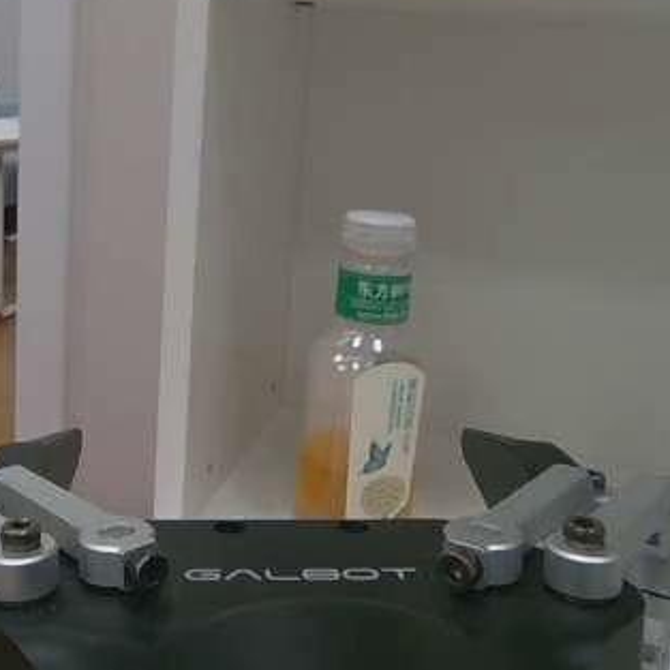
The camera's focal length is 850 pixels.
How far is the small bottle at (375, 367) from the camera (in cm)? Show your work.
Physical size: about 6.1 cm
Endpoints: (309, 361), (420, 371)
Size in the image = sqrt((420 - 309)^2 + (371 - 361)^2) = 111 px
Distance from the camera = focal length * physical size / size in the image = 850 * 6.1 / 111 = 46.7 cm
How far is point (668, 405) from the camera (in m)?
0.623
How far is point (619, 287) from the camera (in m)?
0.619
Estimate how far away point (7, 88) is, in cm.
520.8
